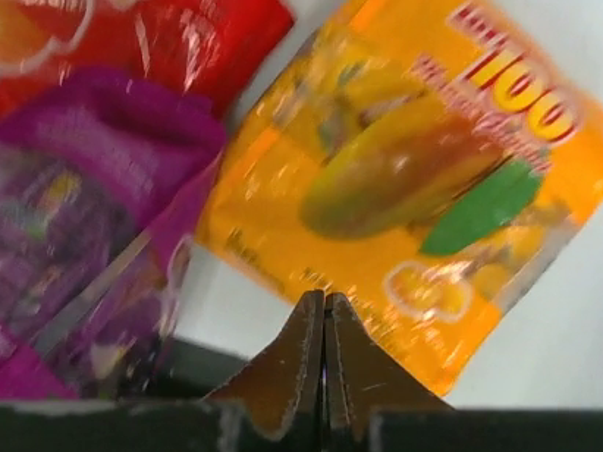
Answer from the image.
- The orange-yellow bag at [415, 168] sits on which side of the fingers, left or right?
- Right
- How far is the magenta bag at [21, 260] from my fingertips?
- 3.3 inches
